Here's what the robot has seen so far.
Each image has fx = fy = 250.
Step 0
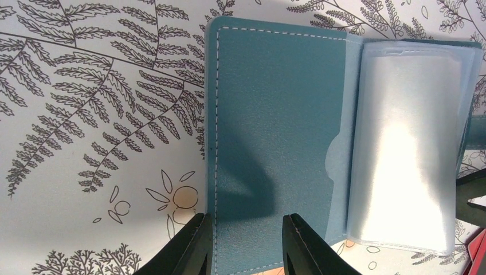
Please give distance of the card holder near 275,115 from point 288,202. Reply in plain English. Going straight from the card holder near 275,115 to point 288,202 covers 39 millimetres.
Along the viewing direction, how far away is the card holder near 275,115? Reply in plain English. The image puts the card holder near 275,115 at a depth of 96 millimetres.
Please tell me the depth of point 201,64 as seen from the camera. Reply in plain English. The distance from the camera to point 201,64 is 95 millimetres.
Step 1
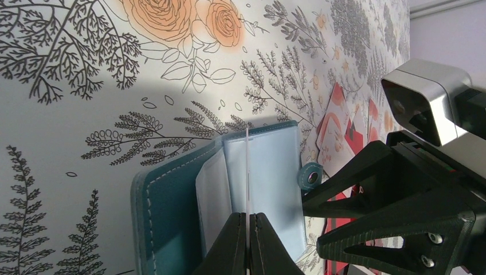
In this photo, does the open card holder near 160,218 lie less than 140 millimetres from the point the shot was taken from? Yep
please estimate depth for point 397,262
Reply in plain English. The depth at point 397,262 is 158 millimetres.
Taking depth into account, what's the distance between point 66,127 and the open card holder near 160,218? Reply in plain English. As the crow flies, point 66,127 to the open card holder near 160,218 is 46 millimetres.
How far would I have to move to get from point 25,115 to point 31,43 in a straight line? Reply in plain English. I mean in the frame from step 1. A straight line from point 25,115 to point 31,43 would be 23 millimetres long.
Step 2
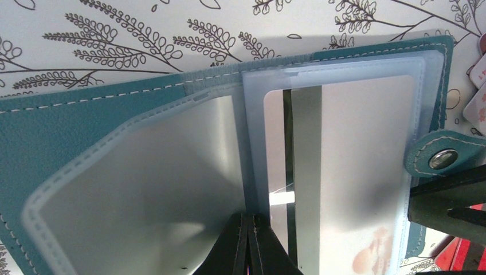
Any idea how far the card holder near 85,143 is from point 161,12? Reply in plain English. Point 161,12 lies at a distance from the card holder near 85,143 of about 44 millimetres.
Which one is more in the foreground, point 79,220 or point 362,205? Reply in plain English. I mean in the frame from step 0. The nearer to the camera, of point 79,220 and point 362,205, is point 79,220.
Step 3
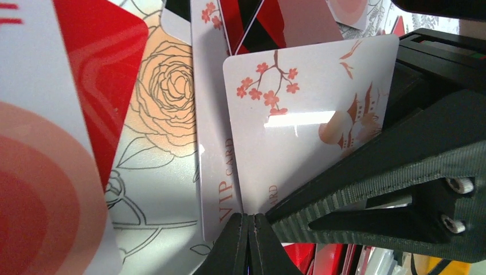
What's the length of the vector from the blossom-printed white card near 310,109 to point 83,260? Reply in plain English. The direct distance between the blossom-printed white card near 310,109 and point 83,260 works out to 76 millimetres.
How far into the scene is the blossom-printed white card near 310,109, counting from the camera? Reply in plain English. The blossom-printed white card near 310,109 appears at a camera distance of 81 millimetres.
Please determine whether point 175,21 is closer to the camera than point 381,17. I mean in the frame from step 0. Yep
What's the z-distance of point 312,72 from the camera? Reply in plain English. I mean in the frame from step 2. In camera coordinates, point 312,72 has a depth of 74 millimetres.
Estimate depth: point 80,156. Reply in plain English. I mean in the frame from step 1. By my estimate, point 80,156 is 87 millimetres from the camera.
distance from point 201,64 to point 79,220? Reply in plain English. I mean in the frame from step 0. Between point 201,64 and point 79,220, the distance is 75 millimetres.
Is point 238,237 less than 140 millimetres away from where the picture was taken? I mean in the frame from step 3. Yep
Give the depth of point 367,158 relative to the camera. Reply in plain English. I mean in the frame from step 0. Point 367,158 lies at roughly 114 millimetres from the camera.
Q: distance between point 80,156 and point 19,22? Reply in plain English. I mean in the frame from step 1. The distance separating point 80,156 and point 19,22 is roughly 45 millimetres.
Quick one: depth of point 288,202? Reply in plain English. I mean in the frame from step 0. The depth at point 288,202 is 108 millimetres.
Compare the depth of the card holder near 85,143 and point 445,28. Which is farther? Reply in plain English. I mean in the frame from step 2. When the card holder near 85,143 and point 445,28 are compared by camera distance, the farther is point 445,28.
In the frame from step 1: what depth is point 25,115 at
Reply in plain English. The depth of point 25,115 is 76 millimetres.
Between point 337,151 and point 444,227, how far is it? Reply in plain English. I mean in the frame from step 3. distance from point 444,227 to point 337,151 is roughly 48 millimetres
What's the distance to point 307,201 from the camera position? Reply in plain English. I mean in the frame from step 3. Point 307,201 lies at roughly 87 millimetres from the camera.
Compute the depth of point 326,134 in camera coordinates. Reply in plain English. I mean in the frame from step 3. The estimated depth of point 326,134 from the camera is 86 millimetres.
